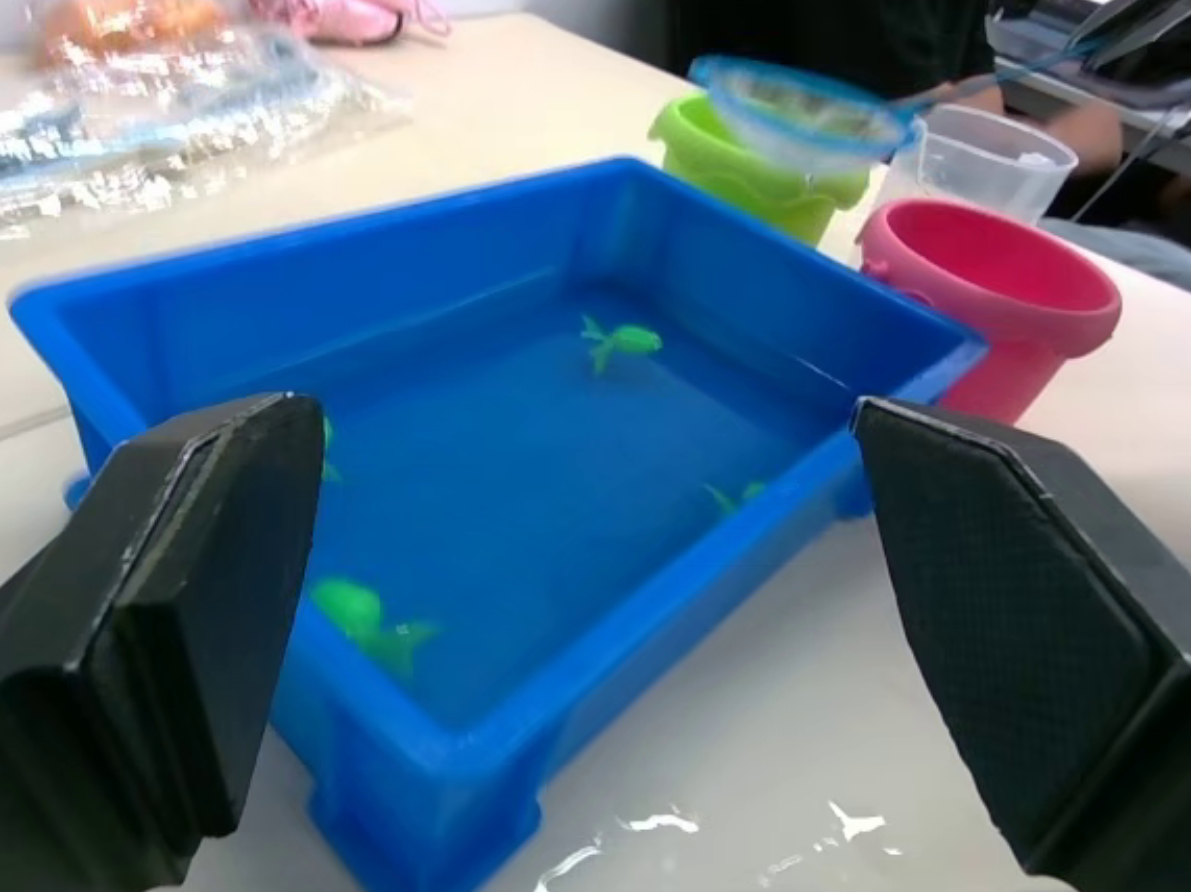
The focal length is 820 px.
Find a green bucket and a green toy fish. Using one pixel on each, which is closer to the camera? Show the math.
Green bucket: at (706, 157), depth ≈ 41.3 cm
Green toy fish: at (349, 605), depth ≈ 24.0 cm
Depths: 24.0 < 41.3
Closer to the camera: green toy fish
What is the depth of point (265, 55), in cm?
59.7
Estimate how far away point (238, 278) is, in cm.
26.8
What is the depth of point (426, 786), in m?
0.15
